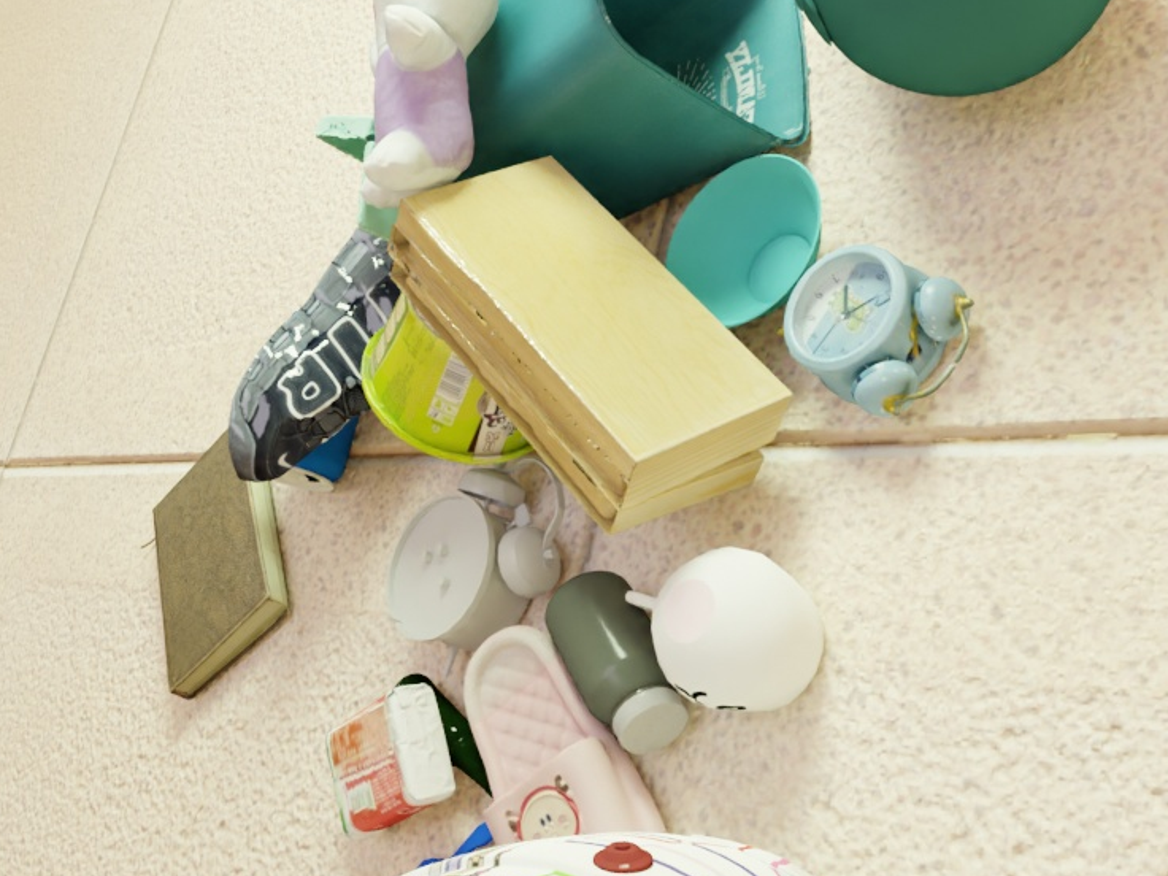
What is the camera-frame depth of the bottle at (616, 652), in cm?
88.3
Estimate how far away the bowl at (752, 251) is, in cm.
93.7
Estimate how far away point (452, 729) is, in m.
0.965
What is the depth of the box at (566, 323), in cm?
91.3
